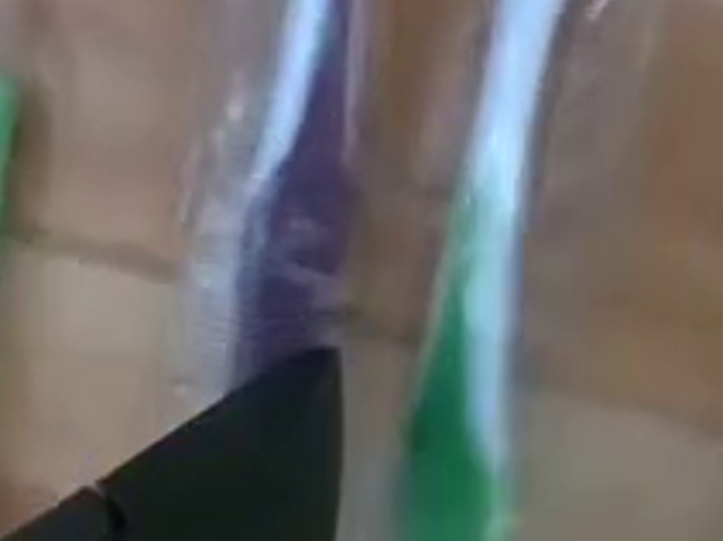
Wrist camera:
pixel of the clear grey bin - Not in this picture.
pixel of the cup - Cup not found.
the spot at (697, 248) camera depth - 0.112m.
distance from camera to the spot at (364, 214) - 0.121m.
